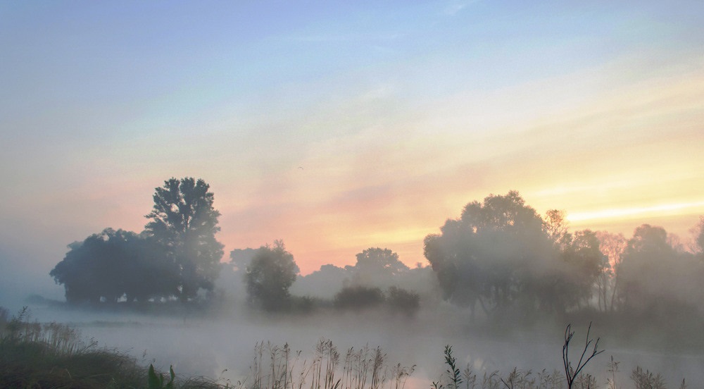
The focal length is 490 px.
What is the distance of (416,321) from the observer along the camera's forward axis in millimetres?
54781

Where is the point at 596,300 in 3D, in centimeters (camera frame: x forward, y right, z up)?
(4928, 2451, -1062)

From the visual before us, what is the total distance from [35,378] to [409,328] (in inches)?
1924

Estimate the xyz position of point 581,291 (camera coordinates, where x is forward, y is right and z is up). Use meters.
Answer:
(46.28, 21.56, -9.11)

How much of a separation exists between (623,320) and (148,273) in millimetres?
49562

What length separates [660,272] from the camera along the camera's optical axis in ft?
135

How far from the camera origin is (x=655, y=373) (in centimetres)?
2730

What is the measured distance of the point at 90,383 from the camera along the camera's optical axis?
25.8 feet

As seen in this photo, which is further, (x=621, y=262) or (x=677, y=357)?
(x=621, y=262)

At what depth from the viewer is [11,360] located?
962 cm

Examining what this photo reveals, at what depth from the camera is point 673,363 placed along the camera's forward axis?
33.9 meters

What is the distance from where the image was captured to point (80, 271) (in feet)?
193

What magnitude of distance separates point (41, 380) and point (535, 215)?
51.6 m

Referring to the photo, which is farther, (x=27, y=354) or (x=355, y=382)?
(x=355, y=382)

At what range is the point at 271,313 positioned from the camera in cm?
5650

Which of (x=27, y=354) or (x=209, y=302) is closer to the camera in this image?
(x=27, y=354)

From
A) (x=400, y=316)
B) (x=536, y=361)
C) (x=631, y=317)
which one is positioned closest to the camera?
(x=536, y=361)

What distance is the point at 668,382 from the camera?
25.0 metres

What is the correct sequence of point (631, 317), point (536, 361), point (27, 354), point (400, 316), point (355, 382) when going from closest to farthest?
point (27, 354), point (355, 382), point (536, 361), point (631, 317), point (400, 316)

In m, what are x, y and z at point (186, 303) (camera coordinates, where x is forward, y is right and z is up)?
(57.97, -19.46, -12.82)

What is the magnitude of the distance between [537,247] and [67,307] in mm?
53168

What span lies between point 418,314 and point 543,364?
24999 mm

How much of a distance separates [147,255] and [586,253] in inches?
1864
